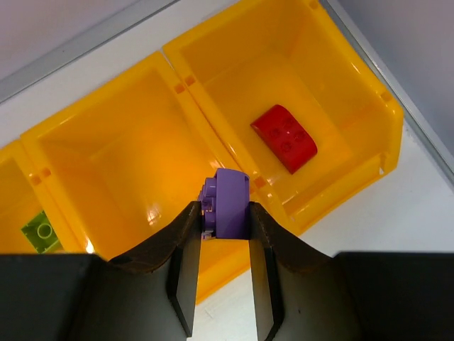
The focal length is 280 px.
I need to know whether the purple brick @ <228, 201> is less than 2.6 inches from the hand's fingertips.
Answer:
Yes
The distance from the gripper fingertips to the red brick @ <284, 138> is what? I need it in inches. Tell me briefly.
Answer:
Around 5.0 inches, I'd say.
